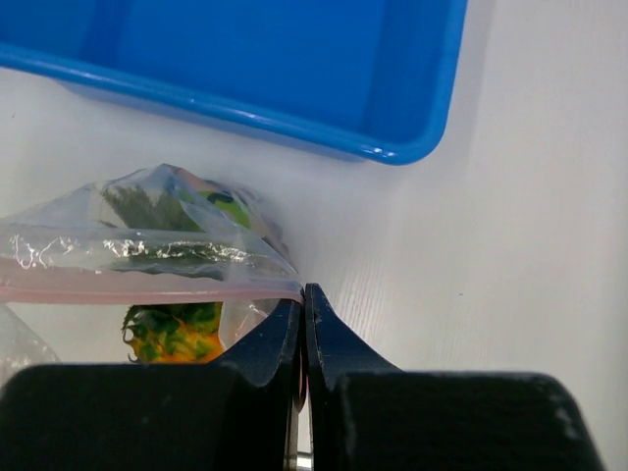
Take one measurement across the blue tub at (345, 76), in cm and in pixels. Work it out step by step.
Actual size ≈ 30.2 cm
Edge pixels: (70, 82), (452, 82)
Apparent size = 452 - 70 = 382 px
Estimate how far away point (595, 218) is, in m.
0.466
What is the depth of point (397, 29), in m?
0.418
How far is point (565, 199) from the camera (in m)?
0.463
